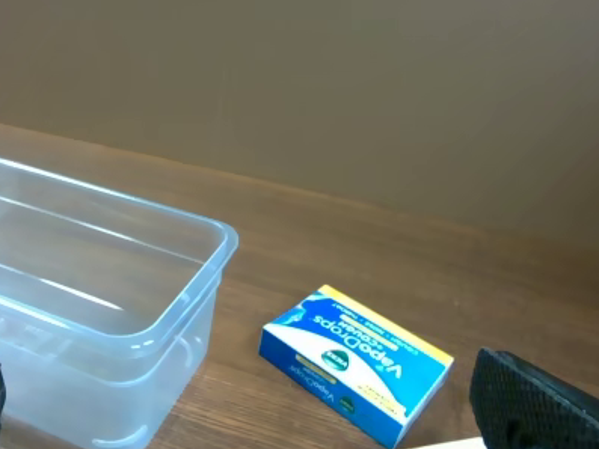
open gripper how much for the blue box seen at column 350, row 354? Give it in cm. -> 11.2
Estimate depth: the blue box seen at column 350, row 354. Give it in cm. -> 33.5
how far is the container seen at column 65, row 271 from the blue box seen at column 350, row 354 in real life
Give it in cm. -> 23.2
